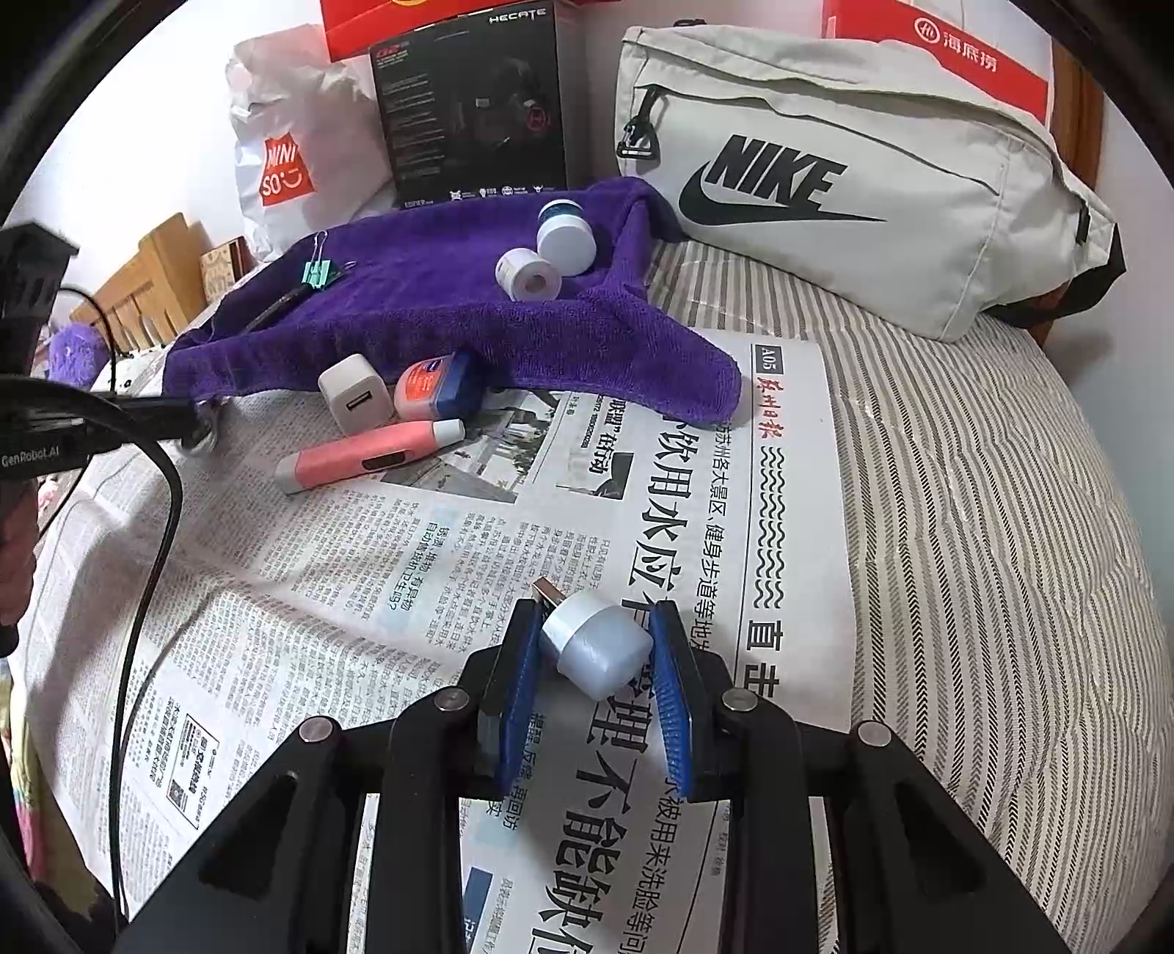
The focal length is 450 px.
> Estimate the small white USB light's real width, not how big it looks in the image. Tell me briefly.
The small white USB light measures 20 mm across.
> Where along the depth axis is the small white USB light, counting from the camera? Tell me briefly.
In this image, the depth of the small white USB light is roughly 101 mm.
